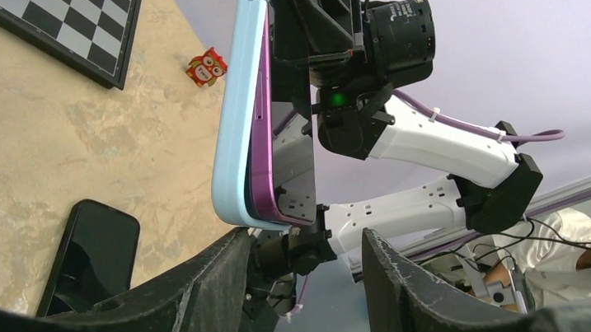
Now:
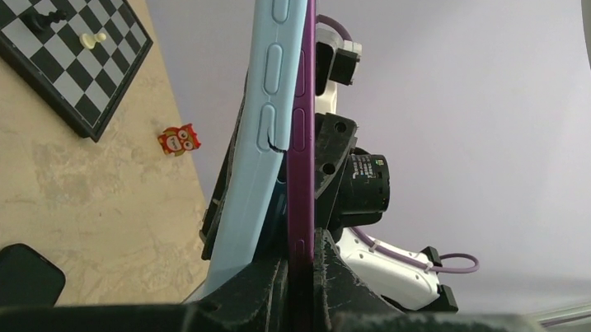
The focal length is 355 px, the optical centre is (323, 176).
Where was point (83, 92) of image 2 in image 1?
[91, 41]
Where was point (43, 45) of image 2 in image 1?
[30, 0]
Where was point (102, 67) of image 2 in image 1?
[101, 9]
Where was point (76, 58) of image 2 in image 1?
[69, 6]
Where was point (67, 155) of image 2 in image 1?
[100, 109]
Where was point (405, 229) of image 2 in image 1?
[469, 101]
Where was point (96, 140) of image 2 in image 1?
[121, 88]
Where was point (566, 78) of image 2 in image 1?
out of view
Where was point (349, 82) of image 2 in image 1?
out of view
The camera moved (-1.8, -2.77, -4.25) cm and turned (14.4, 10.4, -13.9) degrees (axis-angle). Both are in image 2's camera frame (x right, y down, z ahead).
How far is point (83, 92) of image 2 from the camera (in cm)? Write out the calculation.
In image 1: (91, 41)
Lens distortion: small
Without the rotation = (91, 41) rotated by (-14.4, -10.4, 13.9) degrees = (45, 64)
Disparity in x = 45 − 83 = -38 px
Pixels from centre = 45 − 323 = -278 px
Depth = (focal length × move right − pixels from centre × move ahead) / disparity = (355 × (-1.8) − (-278) × (-4.25)) / (-38) = (-639 − 1181.5) / (-38) = -1820.5 / (-38) = 47.9 cm
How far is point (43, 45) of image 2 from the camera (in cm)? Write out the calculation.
In image 1: (30, 0)
Lens distortion: small
Without the rotation = (30, 0) rotated by (-14.4, -10.4, 13.9) degrees = (-4, 8)
Disparity in x = -4 − 43 = -47 px
Pixels from centre = -4 − 323 = -327 px
Depth = (focal length × move right − pixels from centre × move ahead) / disparity = (355 × (-1.8) − (-327) × (-4.25)) / (-47) = (-639 − 1389.75) / (-47) = -2028.75 / (-47) = 43.2 cm
